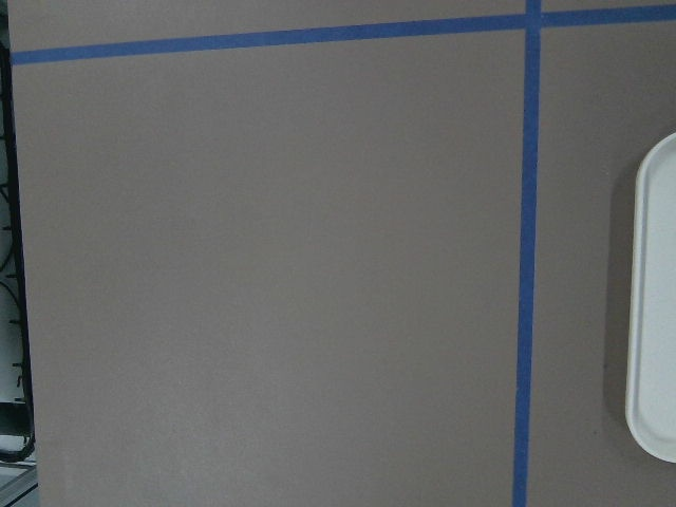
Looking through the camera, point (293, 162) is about 358 millimeters away.
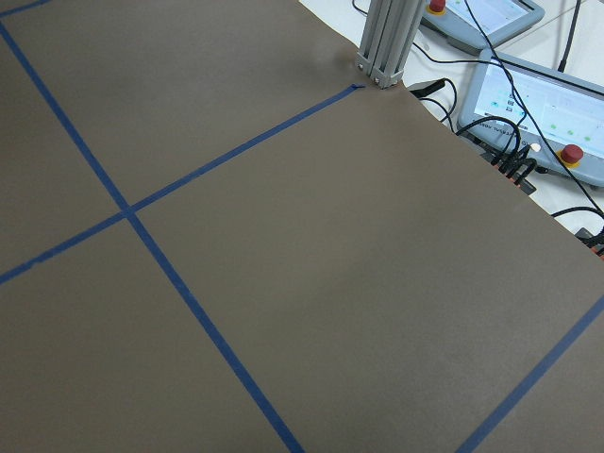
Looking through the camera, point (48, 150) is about 511 millimeters away.
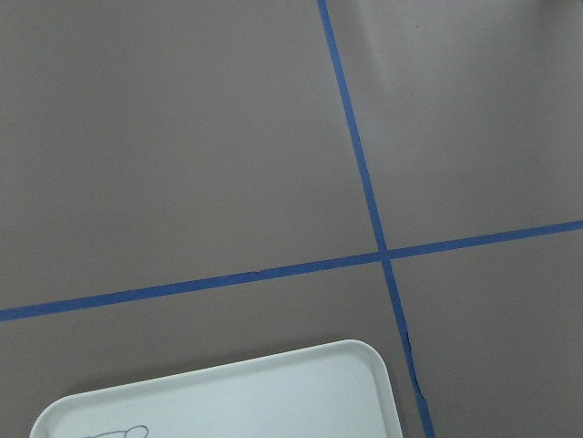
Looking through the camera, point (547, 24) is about 579 millimeters away.
